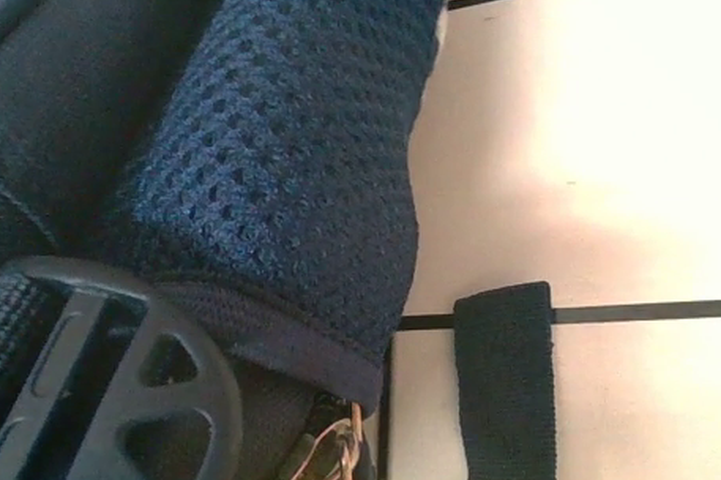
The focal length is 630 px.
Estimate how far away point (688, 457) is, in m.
0.130
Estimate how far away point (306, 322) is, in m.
0.094
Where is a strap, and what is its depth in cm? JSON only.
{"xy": [500, 326], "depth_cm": 15.0}
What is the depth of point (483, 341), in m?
0.151
